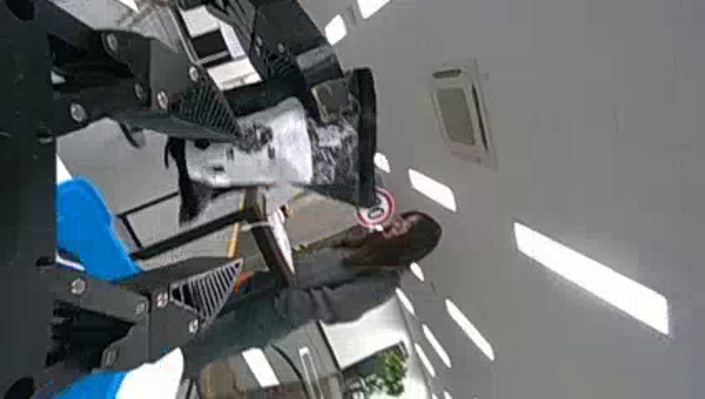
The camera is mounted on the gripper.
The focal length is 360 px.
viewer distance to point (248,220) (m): 1.27
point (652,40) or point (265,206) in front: point (265,206)
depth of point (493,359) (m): 4.55
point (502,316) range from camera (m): 3.96
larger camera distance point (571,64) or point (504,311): point (504,311)
